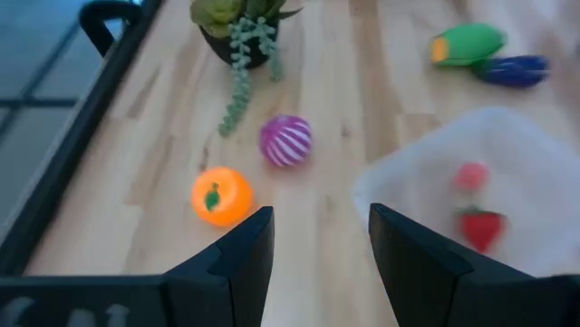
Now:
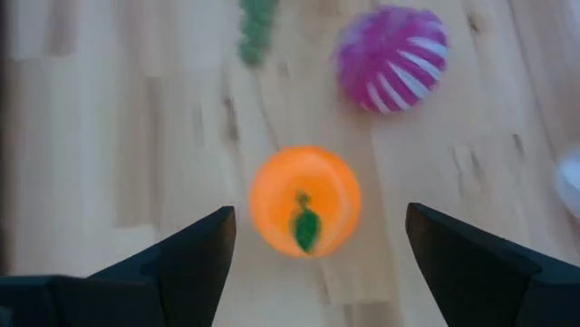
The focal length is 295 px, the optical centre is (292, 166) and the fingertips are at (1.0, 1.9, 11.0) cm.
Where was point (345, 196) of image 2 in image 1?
[236, 189]
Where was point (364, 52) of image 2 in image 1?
[266, 131]
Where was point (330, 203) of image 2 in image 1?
[227, 190]
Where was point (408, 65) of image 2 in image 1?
[283, 139]
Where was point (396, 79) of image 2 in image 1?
[278, 145]
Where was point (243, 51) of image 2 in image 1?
[221, 129]
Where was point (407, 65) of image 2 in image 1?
[283, 139]
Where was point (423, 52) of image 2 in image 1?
[292, 134]
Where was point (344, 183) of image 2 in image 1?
[237, 184]
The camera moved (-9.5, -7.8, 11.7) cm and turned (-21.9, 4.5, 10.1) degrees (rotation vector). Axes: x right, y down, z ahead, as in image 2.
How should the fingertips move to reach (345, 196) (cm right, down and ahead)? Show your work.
Same point in image 1: (236, 189)
Lens distortion: small
Corrected for the turn = (236, 189) rotated by (21.9, -4.5, -10.1) degrees = (204, 86)
Parallax in x = 204 - 345 = -141 px
Pixels from centre = 204 - 292 = -88 px
Depth = (focal length × move right - pixels from centre × move ahead) / parallax = (295 × (-9.5) - (-88) × 11.7) / (-141) = (-2802.5 - (-1029.6)) / (-141) = -1772.9 / (-141) = 12.6 cm
Right of the camera = (x - centre x) × depth / focal length = (345 - 292) × 12.6 / 295 = 2.3 cm
Down from the camera = (y - centre y) × depth / focal length = (196 - 166) × 12.6 / 295 = 1.3 cm
Offset = (right, down, depth) - fingertips = (2.3, 1.3, 12.6) - (1.0, 1.9, 11.0) = (1.3, -0.6, 1.6) cm
Would the fingertips close on that exact spot? no
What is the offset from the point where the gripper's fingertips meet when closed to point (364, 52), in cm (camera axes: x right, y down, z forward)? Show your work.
Same point in image 1: (266, 131)
Lens distortion: small
Corrected for the turn = (266, 131) rotated by (21.9, -4.5, -10.1) degrees = (220, 13)
Parallax in x = 220 - 364 = -144 px
Pixels from centre = 220 - 292 = -72 px
Depth = (focal length × move right - pixels from centre × move ahead) / parallax = (295 × (-9.5) - (-72) × 11.7) / (-144) = (-2802.5 - (-842.4)) / (-144) = -1960.1 / (-144) = 13.6 cm
Right of the camera = (x - centre x) × depth / focal length = (364 - 292) × 13.6 / 295 = 3.3 cm
Down from the camera = (y - centre y) × depth / focal length = (52 - 166) × 13.6 / 295 = -5.3 cm
Offset = (right, down, depth) - fingertips = (3.3, -5.3, 13.6) - (1.0, 1.9, 11.0) = (2.3, -7.2, 2.6) cm
Would the fingertips close on that exact spot? no
